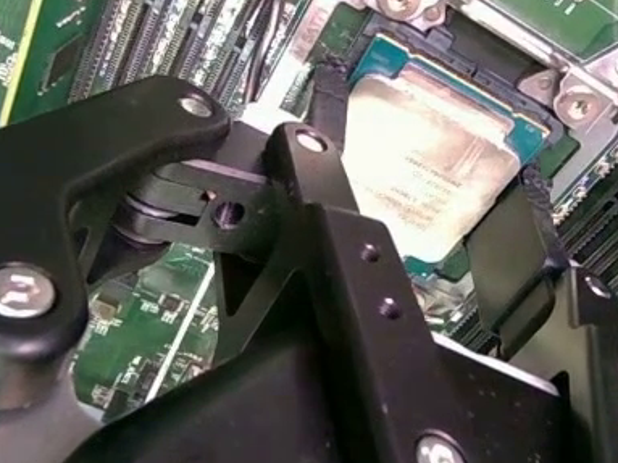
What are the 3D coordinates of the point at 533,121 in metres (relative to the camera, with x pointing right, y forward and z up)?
(0.049, 0.136, 0.024)

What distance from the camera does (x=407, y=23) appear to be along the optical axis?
0.13 m

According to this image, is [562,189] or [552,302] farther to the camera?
[562,189]

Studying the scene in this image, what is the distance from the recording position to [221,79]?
0.480 ft

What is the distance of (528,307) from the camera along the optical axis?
0.402ft

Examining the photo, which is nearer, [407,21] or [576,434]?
[576,434]

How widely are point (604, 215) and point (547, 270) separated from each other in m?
0.04

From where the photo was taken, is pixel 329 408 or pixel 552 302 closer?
pixel 329 408

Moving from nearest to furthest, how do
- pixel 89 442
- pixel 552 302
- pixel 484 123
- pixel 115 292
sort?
pixel 89 442
pixel 552 302
pixel 484 123
pixel 115 292

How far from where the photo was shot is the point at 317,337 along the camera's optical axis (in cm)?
7.8

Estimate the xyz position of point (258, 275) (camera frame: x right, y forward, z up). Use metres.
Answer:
(-0.008, 0.111, -0.007)

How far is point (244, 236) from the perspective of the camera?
108mm

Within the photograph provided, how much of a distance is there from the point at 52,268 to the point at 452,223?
104 mm

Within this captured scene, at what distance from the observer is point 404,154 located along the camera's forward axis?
0.466 feet

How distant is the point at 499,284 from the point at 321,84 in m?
0.06

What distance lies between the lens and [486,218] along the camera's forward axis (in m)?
0.15

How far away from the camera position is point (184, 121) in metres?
0.10

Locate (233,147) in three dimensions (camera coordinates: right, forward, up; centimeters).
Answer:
(-1.3, 10.9, 1.4)

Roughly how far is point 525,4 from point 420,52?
0.02 m

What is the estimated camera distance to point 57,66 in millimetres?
132

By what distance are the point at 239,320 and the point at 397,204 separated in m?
0.06

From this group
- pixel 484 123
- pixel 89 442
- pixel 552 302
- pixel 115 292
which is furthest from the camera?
pixel 115 292

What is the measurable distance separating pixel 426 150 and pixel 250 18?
48mm
